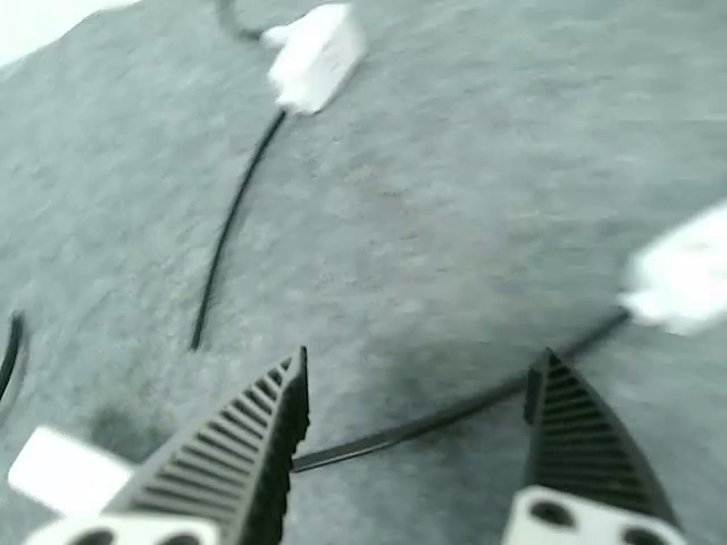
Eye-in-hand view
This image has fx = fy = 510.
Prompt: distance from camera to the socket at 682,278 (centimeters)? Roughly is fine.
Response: 17 centimeters

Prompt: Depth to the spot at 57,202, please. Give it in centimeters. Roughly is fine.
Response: 30 centimeters

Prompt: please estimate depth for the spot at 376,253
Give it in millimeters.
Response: 225 millimeters

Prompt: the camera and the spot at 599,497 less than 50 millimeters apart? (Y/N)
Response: N

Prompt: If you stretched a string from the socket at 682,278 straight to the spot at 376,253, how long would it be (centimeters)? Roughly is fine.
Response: 11 centimeters

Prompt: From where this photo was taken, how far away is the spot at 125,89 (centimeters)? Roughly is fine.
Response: 34 centimeters

